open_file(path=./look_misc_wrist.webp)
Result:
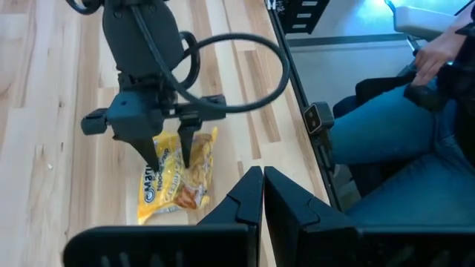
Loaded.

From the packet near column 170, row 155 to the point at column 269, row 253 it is 21.5 cm.
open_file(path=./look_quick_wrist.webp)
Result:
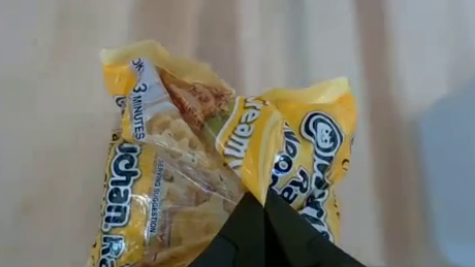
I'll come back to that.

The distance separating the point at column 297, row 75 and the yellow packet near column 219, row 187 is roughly 14.8 cm.
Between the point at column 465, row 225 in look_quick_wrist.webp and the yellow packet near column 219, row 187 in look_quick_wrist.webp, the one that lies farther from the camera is the point at column 465, row 225 in look_quick_wrist.webp.
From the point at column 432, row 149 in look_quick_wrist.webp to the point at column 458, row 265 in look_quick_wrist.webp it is 8.1 cm.
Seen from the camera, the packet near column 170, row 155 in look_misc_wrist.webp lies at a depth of 38.4 cm.
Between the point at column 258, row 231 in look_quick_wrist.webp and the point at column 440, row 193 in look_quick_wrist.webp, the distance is 21.5 cm.
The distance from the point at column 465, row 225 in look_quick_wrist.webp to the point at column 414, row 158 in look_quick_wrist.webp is 5.4 cm.
